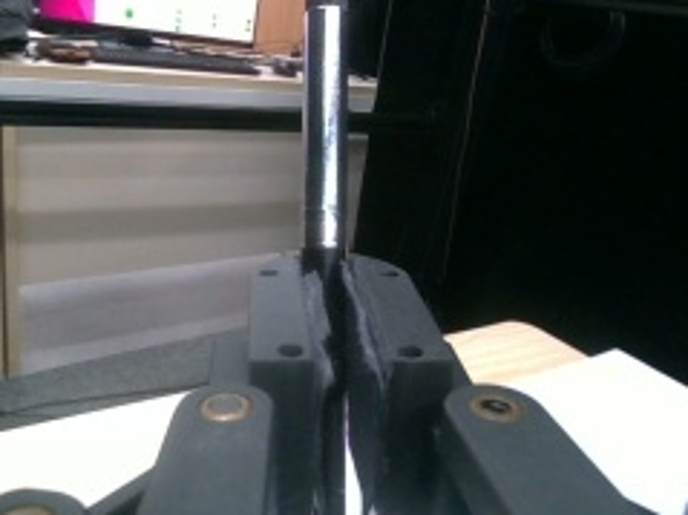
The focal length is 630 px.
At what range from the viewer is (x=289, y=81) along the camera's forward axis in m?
1.635

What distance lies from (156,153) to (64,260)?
1.107ft

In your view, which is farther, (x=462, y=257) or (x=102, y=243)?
(x=462, y=257)

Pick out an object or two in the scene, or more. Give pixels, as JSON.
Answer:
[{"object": "brush", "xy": [323, 113]}]

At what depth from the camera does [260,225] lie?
70.01 inches

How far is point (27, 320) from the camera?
5.247 feet

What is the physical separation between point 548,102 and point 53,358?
1.353 m

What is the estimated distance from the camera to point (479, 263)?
5.216 ft

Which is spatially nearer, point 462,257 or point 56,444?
point 56,444

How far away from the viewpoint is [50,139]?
1.285 m

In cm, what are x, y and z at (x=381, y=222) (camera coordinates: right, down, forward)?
(8.0, -7.9, 147.1)

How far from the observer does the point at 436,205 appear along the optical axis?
1.530 metres

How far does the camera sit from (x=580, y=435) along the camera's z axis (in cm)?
47.3

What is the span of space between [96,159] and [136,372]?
571mm

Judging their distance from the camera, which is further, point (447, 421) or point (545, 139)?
point (545, 139)

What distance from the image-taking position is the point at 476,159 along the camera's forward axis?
4.953 ft

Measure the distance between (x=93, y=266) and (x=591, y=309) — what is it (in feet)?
3.774

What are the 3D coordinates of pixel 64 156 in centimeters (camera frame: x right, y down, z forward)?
(-61.9, -22.3, 131.9)
